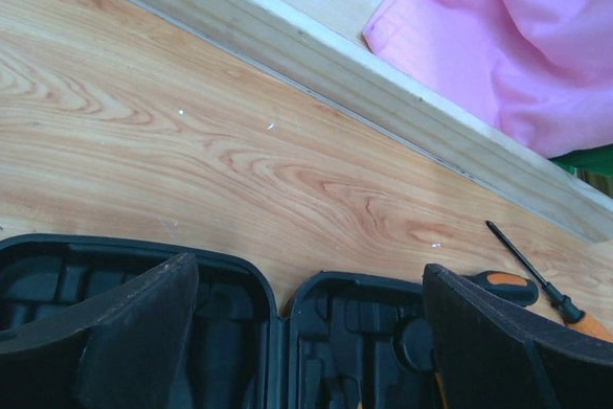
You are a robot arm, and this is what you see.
- After a vertical cut through the gripper's center, which piece, right or left, should I keep to get rid of the screwdriver @ [574, 317]?
1: right
2: left
- 2: left
- Assuming grippers parked at each side edge of the image and the closer one picks things up, will the left gripper pick up the screwdriver @ [574, 317]?
1: no
2: yes
- 1: no
